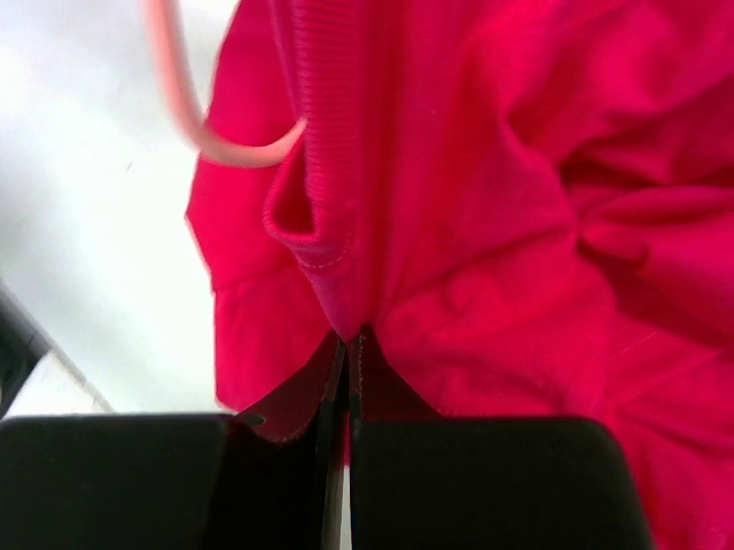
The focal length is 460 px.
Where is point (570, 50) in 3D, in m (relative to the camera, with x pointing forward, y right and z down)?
(0.139, 0.062, -0.071)

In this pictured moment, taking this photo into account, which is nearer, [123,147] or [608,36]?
[608,36]

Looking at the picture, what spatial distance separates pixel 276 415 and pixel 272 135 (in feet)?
0.40

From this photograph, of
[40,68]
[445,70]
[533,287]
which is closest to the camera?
[445,70]

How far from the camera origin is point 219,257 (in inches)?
6.89

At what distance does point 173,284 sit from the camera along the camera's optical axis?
0.25 meters

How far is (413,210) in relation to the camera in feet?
0.47

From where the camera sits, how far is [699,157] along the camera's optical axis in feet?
0.45

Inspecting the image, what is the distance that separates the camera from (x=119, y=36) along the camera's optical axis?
1.023 feet

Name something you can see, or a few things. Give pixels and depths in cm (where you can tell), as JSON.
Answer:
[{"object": "hanger", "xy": [219, 142]}, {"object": "t-shirt", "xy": [350, 327], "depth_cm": 13.3}]

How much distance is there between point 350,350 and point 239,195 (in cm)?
8.6

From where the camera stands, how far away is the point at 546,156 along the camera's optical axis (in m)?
0.15

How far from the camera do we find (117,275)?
26.7 cm

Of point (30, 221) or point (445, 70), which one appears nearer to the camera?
point (445, 70)

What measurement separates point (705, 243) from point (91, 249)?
0.31 metres

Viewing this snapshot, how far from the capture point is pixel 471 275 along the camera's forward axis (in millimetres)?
160

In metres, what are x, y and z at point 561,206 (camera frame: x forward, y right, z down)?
(0.150, 0.064, -0.024)

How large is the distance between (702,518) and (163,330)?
24.3cm
